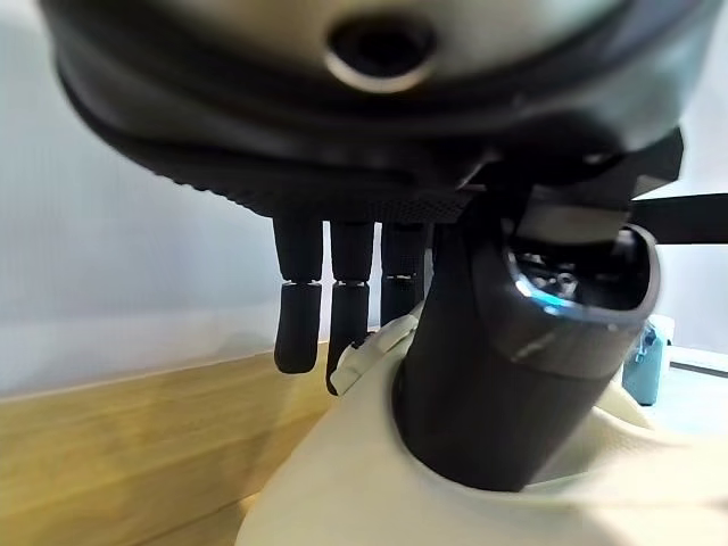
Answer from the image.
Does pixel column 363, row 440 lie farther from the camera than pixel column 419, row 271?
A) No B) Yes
A) No
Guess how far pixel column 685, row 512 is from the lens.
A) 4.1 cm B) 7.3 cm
B) 7.3 cm
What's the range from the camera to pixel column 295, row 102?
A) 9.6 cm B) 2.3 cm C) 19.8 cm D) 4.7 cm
D) 4.7 cm
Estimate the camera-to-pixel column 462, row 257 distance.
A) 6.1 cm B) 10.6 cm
A) 6.1 cm
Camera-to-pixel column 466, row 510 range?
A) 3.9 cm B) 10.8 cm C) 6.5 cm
C) 6.5 cm
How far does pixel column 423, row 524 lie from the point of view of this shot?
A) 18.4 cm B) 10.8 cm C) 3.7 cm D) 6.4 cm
D) 6.4 cm
